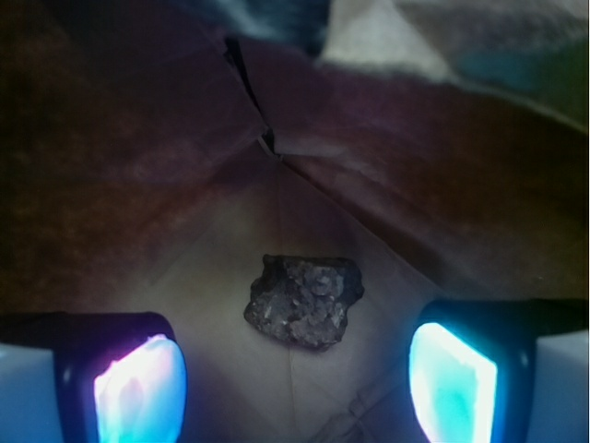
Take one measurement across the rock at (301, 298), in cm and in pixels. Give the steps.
True span ≈ 3.2 cm
Edges: (252, 285), (347, 310)
Apparent span = √((347 - 252)² + (310 - 285)²) = 98 px
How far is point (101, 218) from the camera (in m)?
0.10
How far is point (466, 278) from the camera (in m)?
0.11
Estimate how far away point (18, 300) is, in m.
0.10
